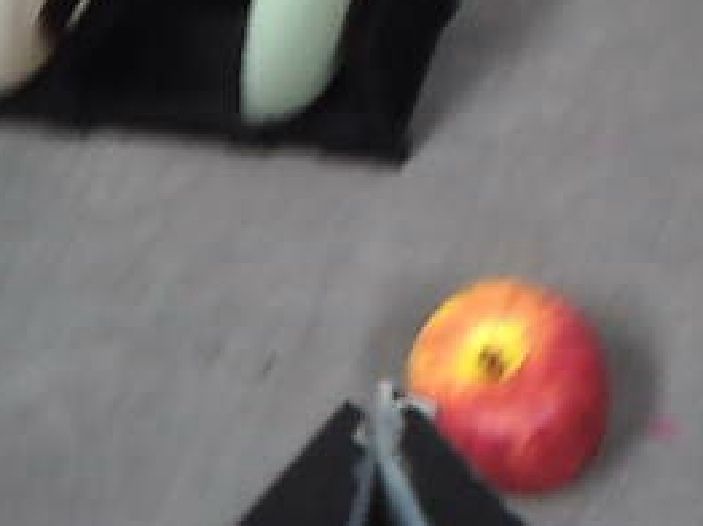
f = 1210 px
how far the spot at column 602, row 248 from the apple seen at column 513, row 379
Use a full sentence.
The direct distance between the spot at column 602, row 248 and the apple seen at column 513, row 379 works out to 0.121 m.
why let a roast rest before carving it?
Resting helps the meat hold on to its juices when it's cut.
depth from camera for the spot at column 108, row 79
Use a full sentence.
Judging by eye, the spot at column 108, row 79 is 0.615 m from the camera.
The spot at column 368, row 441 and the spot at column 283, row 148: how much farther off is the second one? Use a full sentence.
The extra depth of the spot at column 283, row 148 over the spot at column 368, row 441 is 0.465 m.
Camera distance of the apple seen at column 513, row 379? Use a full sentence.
Along the camera's viewing axis, the apple seen at column 513, row 379 is 0.406 m out.
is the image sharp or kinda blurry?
blurry overall
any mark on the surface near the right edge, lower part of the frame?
a small faint pink smudge
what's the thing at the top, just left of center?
It's a smooth pale green object with a rounded end, lying on something black.
